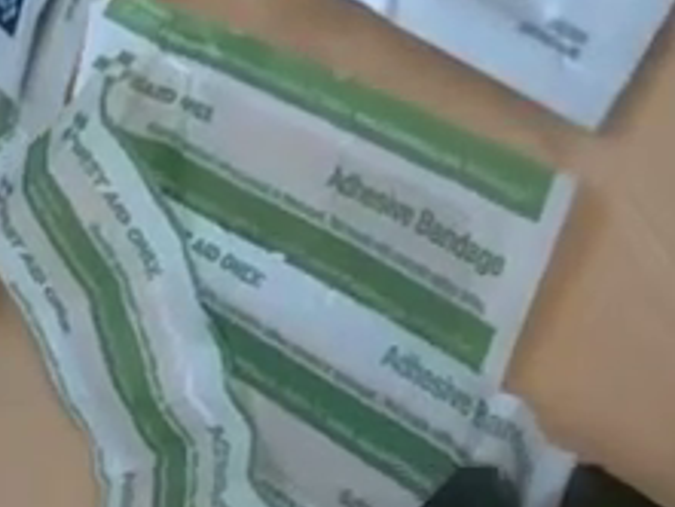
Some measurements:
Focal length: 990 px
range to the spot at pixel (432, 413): 11.6 cm
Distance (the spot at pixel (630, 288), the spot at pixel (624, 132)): 1.7 cm
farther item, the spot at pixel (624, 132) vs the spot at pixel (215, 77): the spot at pixel (215, 77)
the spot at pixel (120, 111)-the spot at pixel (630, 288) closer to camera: the spot at pixel (630, 288)
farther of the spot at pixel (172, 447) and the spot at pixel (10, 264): the spot at pixel (10, 264)
